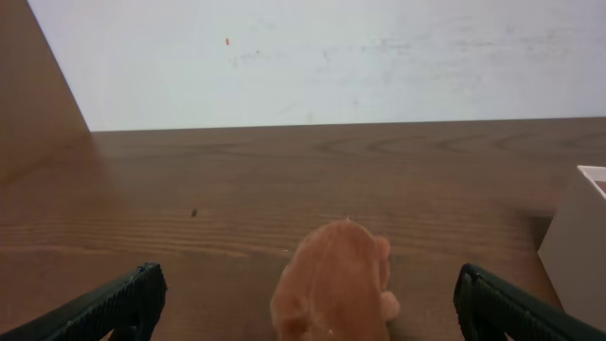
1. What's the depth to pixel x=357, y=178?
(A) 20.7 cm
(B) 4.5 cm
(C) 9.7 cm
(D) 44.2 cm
D
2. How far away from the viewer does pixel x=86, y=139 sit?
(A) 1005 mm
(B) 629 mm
B
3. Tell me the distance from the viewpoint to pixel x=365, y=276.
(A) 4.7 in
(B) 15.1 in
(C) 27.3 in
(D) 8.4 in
D
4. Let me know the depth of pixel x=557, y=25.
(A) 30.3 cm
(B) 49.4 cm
B
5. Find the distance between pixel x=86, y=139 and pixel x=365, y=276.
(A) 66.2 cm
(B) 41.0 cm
A
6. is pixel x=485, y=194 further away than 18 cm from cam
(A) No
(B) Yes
B
